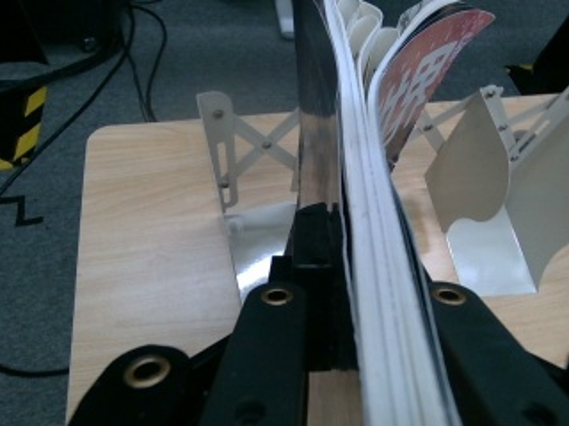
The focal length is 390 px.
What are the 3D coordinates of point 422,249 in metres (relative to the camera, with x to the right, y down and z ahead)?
(0.149, 0.039, 0.411)

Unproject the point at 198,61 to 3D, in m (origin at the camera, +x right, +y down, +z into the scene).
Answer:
(-0.313, -0.553, 1.418)

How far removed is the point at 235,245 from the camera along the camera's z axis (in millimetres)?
398

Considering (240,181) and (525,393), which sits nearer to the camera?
(525,393)

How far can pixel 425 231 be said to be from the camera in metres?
0.42

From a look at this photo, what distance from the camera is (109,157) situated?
1.445 ft

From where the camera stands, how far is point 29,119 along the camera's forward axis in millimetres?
1222

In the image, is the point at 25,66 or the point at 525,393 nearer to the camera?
the point at 525,393

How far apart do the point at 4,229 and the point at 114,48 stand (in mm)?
744

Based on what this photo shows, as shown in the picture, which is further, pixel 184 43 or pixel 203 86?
pixel 184 43

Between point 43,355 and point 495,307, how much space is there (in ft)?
3.15

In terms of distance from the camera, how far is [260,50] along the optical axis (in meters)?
1.47

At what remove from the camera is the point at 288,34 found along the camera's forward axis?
4.955 ft

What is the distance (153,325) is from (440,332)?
13.27 inches

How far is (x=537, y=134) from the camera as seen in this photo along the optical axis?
375mm

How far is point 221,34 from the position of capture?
1.50 metres

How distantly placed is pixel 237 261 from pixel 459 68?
153.0 cm
